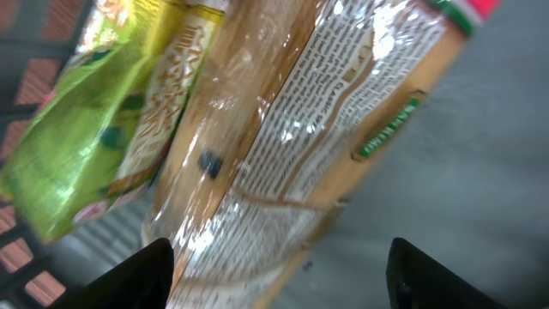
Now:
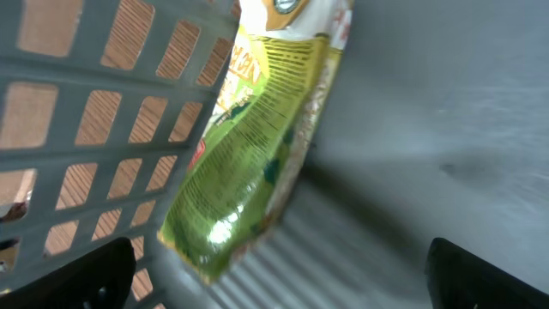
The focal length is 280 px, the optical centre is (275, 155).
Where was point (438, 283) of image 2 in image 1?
on the gripper
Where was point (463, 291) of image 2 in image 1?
on the gripper
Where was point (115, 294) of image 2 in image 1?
on the gripper
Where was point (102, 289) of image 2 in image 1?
on the gripper
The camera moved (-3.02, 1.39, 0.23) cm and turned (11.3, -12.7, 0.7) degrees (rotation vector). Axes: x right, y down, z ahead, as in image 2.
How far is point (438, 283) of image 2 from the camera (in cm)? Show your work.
In image 1: it moves with the camera, so can't triangulate
Estimated depth ≈ 7.8 cm
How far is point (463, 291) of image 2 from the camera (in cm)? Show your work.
In image 1: it moves with the camera, so can't triangulate
Estimated depth ≈ 6.8 cm
